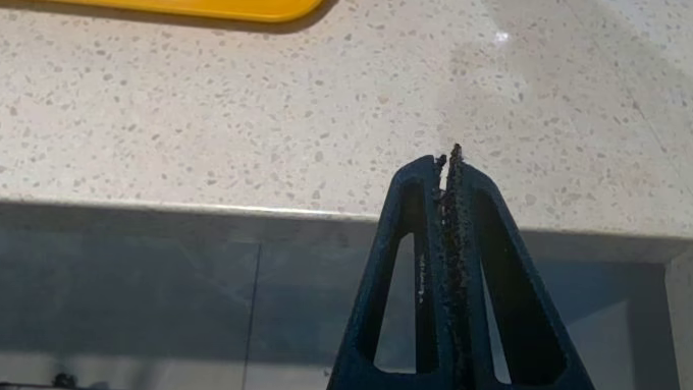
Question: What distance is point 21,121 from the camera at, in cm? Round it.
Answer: The camera is 30 cm from point 21,121.

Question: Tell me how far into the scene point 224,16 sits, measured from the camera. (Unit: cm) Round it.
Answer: 32 cm.

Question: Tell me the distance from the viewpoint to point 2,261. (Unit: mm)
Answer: Somewhere near 1169 mm.

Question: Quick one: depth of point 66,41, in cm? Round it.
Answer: I'd estimate 32 cm.

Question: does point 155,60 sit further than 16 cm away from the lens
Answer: Yes.

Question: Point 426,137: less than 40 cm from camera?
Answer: Yes.

